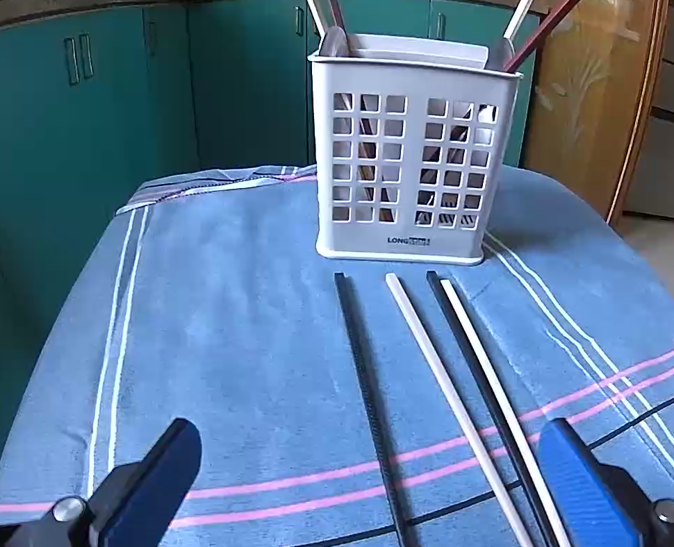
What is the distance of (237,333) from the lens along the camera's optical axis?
10.72 inches

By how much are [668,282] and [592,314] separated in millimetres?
1274

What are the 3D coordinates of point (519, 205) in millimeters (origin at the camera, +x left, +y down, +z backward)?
(-189, -74, -416)

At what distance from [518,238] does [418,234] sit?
110 mm

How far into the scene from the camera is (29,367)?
1.871 feet

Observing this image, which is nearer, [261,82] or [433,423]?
[433,423]

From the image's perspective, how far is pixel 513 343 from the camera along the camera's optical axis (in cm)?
26.2

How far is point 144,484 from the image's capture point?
0.077m

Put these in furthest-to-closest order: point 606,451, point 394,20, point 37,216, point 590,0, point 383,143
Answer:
point 394,20 → point 590,0 → point 37,216 → point 383,143 → point 606,451

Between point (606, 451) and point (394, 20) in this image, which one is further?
point (394, 20)

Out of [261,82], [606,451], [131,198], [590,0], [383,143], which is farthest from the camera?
[261,82]

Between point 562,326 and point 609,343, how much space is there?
39mm

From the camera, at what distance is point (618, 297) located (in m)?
0.298

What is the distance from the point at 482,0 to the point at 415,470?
153.3 centimetres

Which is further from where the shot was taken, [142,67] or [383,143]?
[142,67]

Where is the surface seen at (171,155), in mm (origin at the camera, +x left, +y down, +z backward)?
(530, -378, -1258)

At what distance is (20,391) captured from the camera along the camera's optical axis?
537mm

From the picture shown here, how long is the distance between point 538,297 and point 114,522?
1.014 feet

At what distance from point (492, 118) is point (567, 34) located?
130.7cm

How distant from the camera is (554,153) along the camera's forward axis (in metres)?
1.312

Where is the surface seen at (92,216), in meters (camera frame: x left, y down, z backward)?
(0.526, -0.128, -0.808)

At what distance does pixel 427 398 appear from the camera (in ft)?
0.751

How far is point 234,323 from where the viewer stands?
0.281 metres
